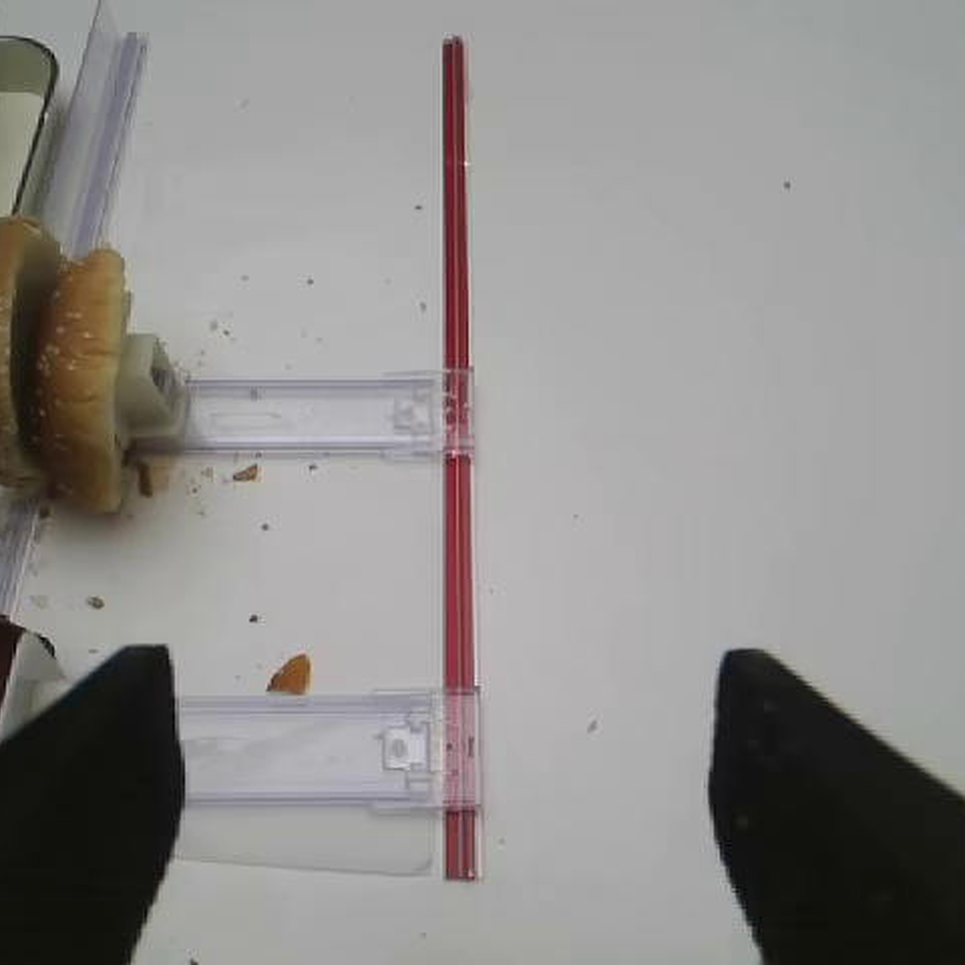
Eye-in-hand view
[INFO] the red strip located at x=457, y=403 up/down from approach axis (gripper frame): Down: 5 cm.
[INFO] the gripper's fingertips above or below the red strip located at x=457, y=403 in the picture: Below.
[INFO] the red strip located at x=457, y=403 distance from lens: 40 cm.
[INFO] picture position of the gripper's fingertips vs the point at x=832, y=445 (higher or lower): Lower.
